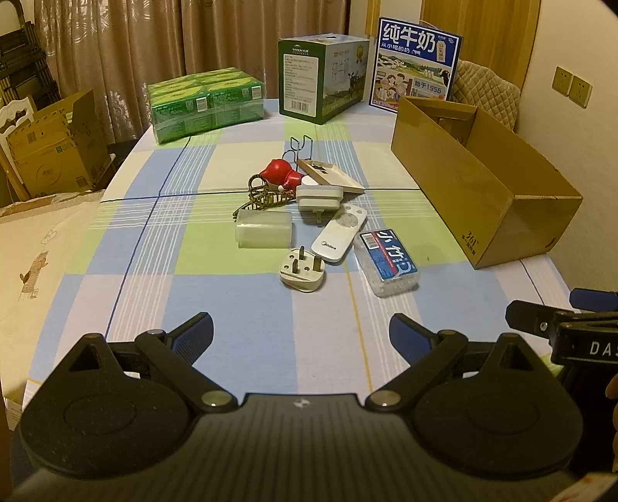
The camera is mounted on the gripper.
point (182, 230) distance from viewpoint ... 0.393 m.
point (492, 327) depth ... 0.292 m.
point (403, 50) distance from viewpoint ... 0.595 m.
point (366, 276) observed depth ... 0.346 m.
